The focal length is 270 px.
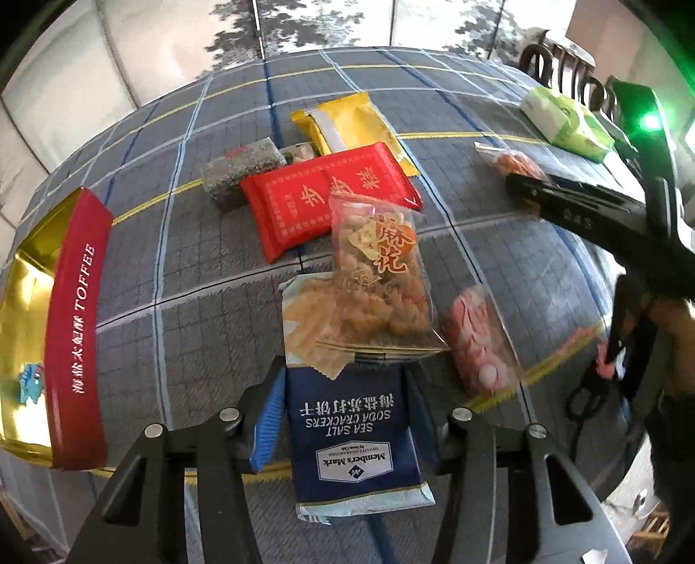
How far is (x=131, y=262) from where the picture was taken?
0.521ft

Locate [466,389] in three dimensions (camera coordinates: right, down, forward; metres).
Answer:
(0.063, 0.050, 0.125)

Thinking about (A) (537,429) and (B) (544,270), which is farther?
(B) (544,270)

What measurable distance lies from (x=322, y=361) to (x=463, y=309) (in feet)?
0.219

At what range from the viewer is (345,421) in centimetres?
9.7

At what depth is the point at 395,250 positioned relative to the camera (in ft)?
0.365

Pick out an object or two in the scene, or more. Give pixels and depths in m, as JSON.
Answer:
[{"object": "red packet", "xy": [322, 199], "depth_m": 0.154}, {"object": "blue soda cracker pack", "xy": [352, 434], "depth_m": 0.095}, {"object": "yellow packet", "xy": [352, 125], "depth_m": 0.180}, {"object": "pink snack bag", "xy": [478, 343], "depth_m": 0.106}, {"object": "grey bar", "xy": [243, 168], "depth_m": 0.156}]

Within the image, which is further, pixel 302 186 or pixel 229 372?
pixel 302 186

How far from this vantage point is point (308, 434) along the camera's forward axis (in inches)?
3.73

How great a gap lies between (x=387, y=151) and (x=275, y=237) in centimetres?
10.3

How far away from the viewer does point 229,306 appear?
5.69 inches

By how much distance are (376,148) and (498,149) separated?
0.137 m

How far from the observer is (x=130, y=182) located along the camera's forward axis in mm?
199

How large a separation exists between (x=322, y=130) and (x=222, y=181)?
0.274 feet

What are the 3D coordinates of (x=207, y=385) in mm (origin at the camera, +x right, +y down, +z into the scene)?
(-76, 50, 127)

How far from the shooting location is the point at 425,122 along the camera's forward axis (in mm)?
221

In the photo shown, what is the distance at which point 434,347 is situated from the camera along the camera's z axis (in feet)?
0.335

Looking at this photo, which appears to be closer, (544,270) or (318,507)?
(318,507)
